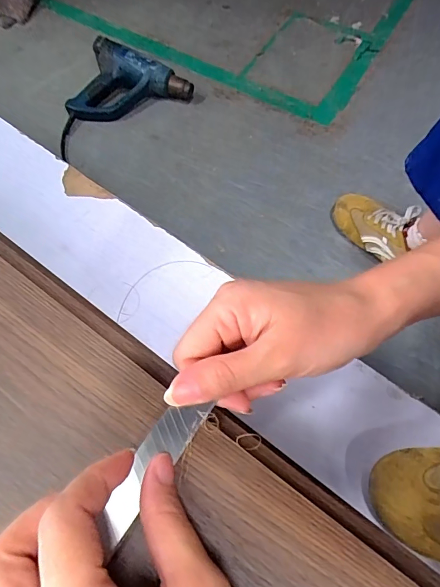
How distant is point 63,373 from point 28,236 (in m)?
0.389

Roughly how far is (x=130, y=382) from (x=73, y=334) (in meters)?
0.042

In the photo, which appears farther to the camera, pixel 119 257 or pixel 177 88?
pixel 177 88

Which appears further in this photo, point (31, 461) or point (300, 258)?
point (300, 258)

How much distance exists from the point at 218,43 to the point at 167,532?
1.063 m

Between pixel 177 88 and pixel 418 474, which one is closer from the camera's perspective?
pixel 418 474

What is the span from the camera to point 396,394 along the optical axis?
446 millimetres

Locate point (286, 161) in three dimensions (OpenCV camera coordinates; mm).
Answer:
(135, -267, 811)

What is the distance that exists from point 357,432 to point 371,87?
2.650 feet

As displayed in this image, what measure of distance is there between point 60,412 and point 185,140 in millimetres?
746

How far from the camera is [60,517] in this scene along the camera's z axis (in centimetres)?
13.8

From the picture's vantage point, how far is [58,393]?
0.199m

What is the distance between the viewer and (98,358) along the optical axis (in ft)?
0.681

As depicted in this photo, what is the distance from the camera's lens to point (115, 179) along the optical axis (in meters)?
0.787

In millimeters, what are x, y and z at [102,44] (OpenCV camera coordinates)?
(-260, -552, 888)

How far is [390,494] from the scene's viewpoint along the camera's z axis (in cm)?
36.9

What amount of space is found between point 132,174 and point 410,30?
805 millimetres

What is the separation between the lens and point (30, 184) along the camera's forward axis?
57.7 cm

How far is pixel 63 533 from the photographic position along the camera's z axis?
0.134 meters

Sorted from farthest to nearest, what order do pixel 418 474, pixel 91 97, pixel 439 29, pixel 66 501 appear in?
pixel 439 29 → pixel 91 97 → pixel 418 474 → pixel 66 501

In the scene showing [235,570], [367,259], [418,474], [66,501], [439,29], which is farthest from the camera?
[439,29]

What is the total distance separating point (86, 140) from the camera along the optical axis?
2.780ft

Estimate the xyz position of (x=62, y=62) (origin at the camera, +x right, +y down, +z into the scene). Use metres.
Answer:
(-0.371, -0.542, 0.939)
